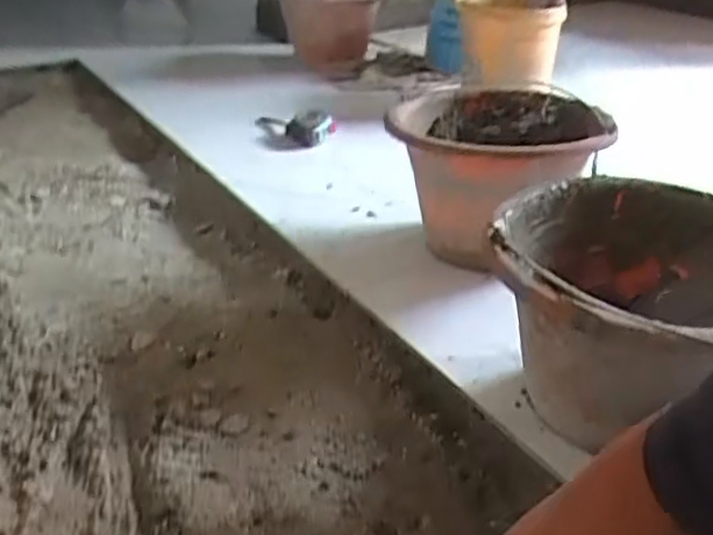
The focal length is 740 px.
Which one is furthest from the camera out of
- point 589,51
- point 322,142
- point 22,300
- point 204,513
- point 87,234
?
point 589,51

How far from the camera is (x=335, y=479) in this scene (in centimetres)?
66.5

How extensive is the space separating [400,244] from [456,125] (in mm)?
179

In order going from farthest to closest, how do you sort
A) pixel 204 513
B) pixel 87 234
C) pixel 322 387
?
1. pixel 87 234
2. pixel 322 387
3. pixel 204 513

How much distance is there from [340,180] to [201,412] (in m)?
0.65

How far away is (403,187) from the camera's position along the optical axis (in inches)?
51.25

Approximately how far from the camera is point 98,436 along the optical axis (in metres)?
0.69

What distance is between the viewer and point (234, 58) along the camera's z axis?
2.12 meters

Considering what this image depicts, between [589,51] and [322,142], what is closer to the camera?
[322,142]

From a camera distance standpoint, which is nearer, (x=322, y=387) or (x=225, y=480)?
(x=225, y=480)

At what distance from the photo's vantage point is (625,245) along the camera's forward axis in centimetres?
71.2

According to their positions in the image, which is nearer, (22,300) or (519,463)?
(519,463)

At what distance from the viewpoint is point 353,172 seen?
1.28 m

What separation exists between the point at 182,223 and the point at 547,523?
3.129 feet

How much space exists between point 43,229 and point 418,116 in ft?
1.87

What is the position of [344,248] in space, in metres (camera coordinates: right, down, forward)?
(-0.015, -0.025, 0.952)

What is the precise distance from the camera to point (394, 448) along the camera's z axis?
2.224ft

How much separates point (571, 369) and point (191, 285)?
569 mm

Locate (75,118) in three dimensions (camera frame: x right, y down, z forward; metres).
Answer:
(-0.595, -0.316, 1.573)

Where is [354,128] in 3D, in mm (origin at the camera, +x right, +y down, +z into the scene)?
(-4, -240, 1280)

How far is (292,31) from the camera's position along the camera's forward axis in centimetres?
192.4

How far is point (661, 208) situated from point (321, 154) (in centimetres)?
69.4

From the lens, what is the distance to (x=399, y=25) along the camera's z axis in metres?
2.09
